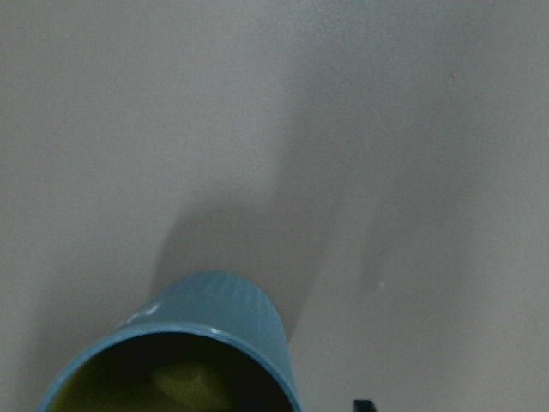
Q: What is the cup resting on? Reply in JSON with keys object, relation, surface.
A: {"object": "cup", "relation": "on", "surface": "plain grey surface"}
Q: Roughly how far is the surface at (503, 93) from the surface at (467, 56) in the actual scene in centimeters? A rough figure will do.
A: 3 cm
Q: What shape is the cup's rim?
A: Round
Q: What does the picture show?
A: A blue cup with a dark, yellowish-green inside is at the bottom left of a plain grey surface, with soft shadows and a small dark thing at the bottom edge.
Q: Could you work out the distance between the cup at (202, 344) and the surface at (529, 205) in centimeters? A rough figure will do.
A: 19 cm
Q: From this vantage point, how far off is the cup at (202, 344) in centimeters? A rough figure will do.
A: 21 cm
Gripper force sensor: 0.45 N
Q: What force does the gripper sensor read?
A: The gripper force sensor reads 0.45 N.
